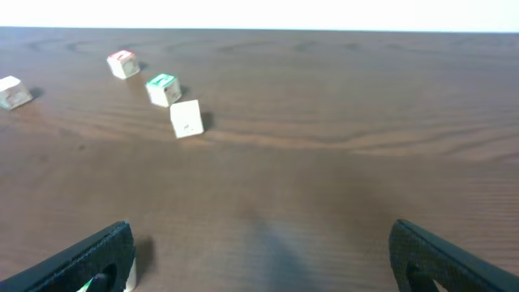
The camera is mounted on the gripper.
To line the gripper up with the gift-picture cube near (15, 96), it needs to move 33.0 centimetres to the left.
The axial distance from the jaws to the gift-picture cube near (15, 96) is 27.5 centimetres.
